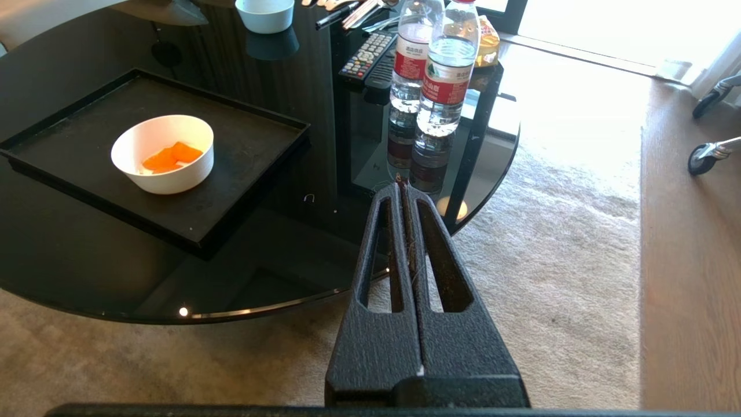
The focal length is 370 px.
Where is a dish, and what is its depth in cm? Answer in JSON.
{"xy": [162, 153], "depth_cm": 51.2}
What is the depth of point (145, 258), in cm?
41.7
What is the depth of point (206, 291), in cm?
39.3
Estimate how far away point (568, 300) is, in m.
0.886
